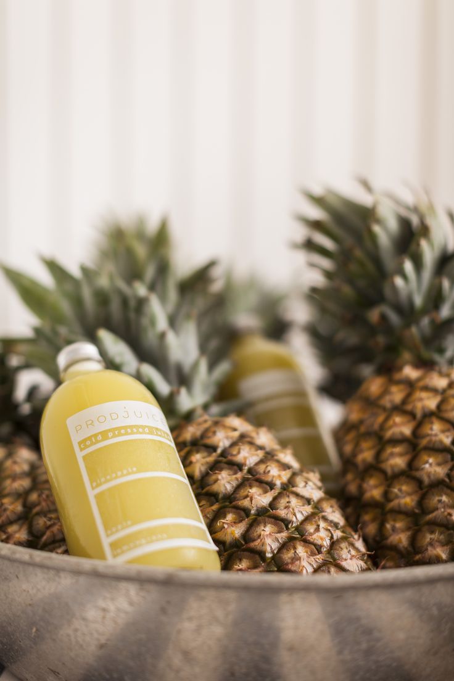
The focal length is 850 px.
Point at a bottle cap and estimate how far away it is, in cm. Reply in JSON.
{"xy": [77, 354], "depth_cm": 60.3}
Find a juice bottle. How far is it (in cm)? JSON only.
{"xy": [118, 469], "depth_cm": 53.6}
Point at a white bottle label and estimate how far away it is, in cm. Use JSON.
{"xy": [135, 482], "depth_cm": 53.4}
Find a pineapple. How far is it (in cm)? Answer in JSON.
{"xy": [264, 503], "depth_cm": 59.9}
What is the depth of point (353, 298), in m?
0.760
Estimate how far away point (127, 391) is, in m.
0.574
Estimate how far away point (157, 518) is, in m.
0.525
